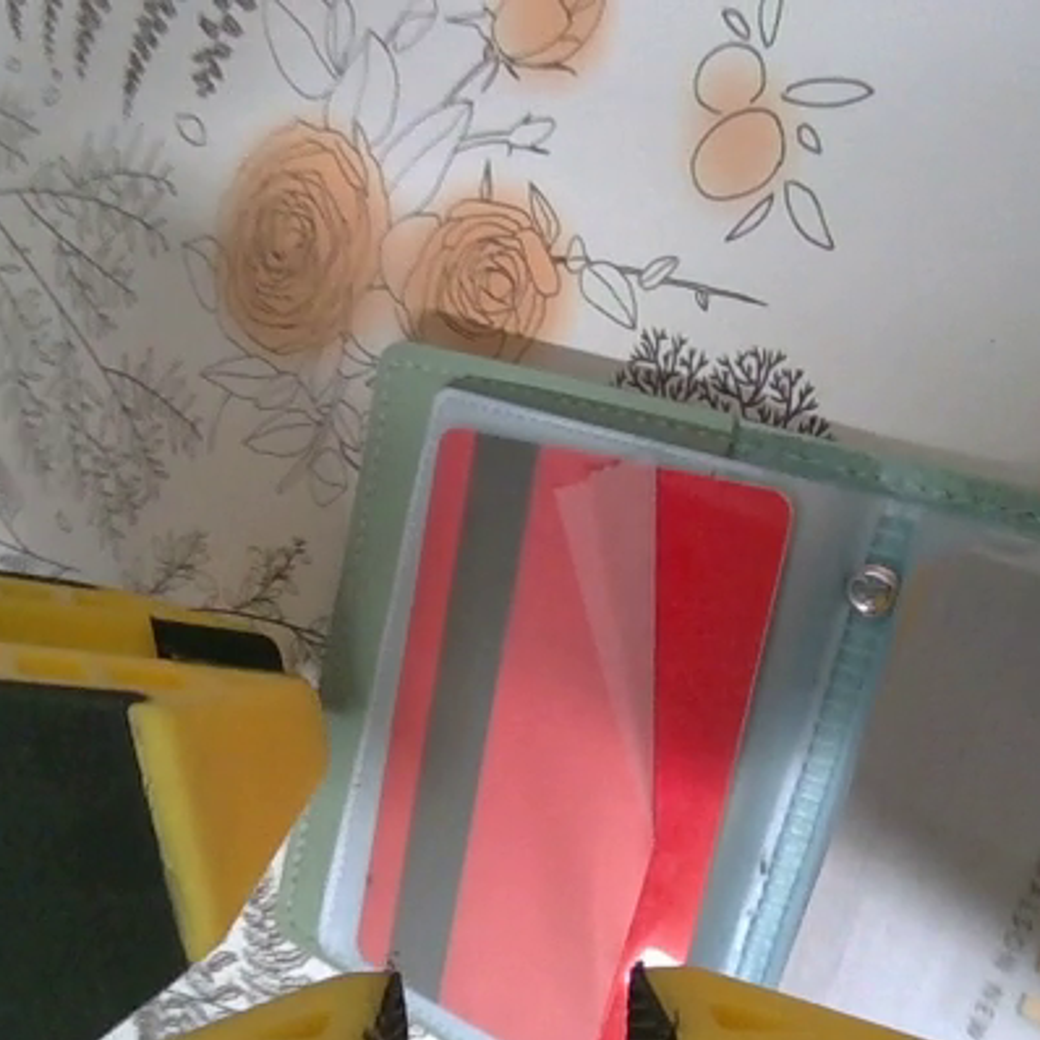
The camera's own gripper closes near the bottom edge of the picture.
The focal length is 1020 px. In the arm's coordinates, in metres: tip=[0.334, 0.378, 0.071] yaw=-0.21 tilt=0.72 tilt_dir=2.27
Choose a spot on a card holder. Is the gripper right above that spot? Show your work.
Card holder: pixel (926, 751)
Going straight down, the gripper lands at: (717, 893)
Error right in the image ≈ 0.025 m
Error up in the image ≈ 0.020 m
Image right, in the arm's axes = (cos(yaw), sin(yaw)) = (cos(-0.21), sin(-0.21)) = (0.978, -0.208)
Image up, in the arm's axes = (-sin(yaw), cos(yaw)) = (0.208, 0.978)
Move = error right · image right + error up · image up = 0.025 · (0.978, -0.208) + 0.020 · (0.208, 0.978) = (0.029, 0.014) m
Target = tip + move = (0.334, 0.378) + (0.029, 0.014) = (0.363, 0.392) m
Length of the move = √(0.029² + 0.014²) = 0.032 m
Lined up (within 0.02 m)? 0.032 ≥ 0.02, so no
